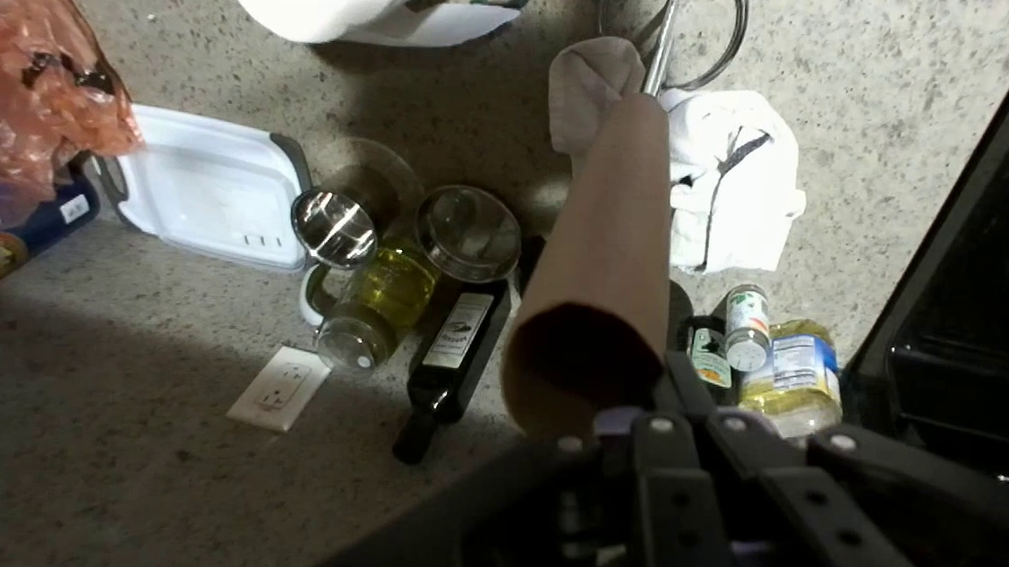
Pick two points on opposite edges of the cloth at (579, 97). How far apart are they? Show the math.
Real span ≈ 11.5 cm
Endpoints: (551, 136), (622, 39)
Span in pixels = √((622 - 551)² + (136 - 39)²) = 120 px
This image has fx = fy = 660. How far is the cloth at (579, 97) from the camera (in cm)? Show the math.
Distance = focal length × real span / span in pixels = 660 × 11.5 / 120 = 63.2 cm
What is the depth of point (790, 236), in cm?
69.2
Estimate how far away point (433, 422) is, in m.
0.671
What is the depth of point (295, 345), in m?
0.770
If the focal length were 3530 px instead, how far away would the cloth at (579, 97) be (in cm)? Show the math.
Distance = focal length × real span / span in pixels = 3530 × 11.5 / 120 = 338.3 cm
